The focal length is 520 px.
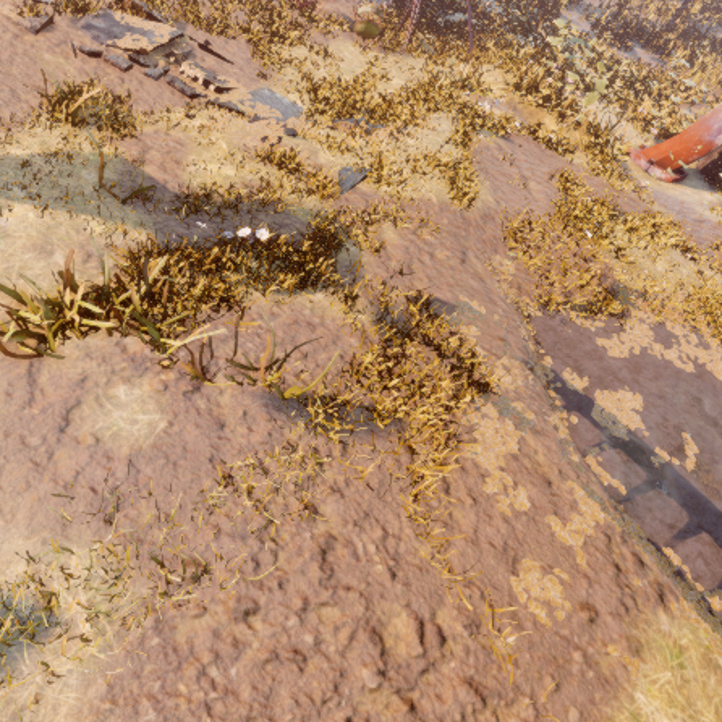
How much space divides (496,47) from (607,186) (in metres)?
12.0

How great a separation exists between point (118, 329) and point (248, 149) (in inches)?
252

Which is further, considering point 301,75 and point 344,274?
point 301,75

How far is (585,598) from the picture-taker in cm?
682

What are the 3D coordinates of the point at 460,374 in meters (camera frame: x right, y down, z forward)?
(1.59, 0.25, 8.50)

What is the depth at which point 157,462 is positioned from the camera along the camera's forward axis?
237 inches

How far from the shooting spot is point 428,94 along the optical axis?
17.6 metres

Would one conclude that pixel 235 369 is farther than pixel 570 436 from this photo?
No

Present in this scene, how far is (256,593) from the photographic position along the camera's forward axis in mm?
5390

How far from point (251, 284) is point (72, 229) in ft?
9.70

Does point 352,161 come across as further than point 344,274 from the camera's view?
Yes

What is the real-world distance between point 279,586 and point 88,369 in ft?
12.1

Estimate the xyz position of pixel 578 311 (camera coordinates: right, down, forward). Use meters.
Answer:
(5.23, -1.15, 12.94)

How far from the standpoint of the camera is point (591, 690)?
19.5 feet

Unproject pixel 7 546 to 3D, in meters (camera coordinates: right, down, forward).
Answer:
(-3.54, 1.86, 4.90)

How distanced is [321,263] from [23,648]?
717 centimetres

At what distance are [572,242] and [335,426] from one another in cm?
991

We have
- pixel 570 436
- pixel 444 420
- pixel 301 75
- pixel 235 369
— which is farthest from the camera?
pixel 301 75

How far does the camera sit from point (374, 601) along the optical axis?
5779mm

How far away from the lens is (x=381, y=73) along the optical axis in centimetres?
1941

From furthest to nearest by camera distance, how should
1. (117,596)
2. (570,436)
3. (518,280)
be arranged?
(518,280) > (570,436) > (117,596)

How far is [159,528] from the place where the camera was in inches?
216

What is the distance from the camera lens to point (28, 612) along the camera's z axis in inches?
181
